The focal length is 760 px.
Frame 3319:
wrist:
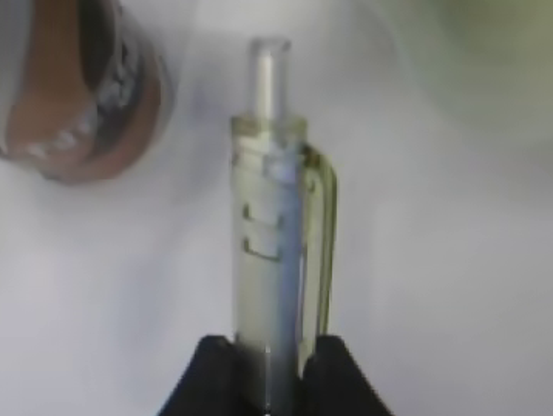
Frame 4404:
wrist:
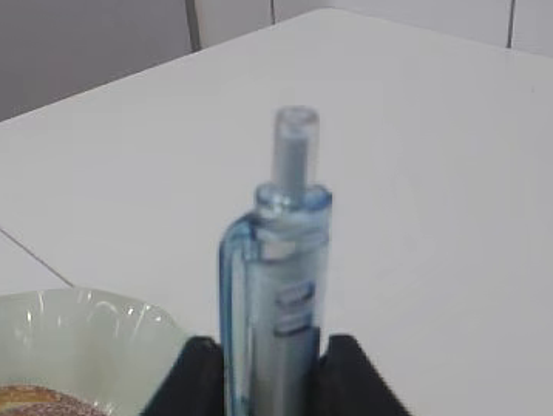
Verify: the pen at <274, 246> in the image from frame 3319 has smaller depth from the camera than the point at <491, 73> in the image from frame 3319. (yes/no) yes
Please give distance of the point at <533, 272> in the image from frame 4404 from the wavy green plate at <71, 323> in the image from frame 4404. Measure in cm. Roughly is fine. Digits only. 31
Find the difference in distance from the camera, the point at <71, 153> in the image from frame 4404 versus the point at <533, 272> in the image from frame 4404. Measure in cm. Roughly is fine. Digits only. 21
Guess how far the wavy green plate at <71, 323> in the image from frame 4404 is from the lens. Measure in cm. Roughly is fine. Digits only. 45
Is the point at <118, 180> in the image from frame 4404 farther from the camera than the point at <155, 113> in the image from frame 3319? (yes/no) yes
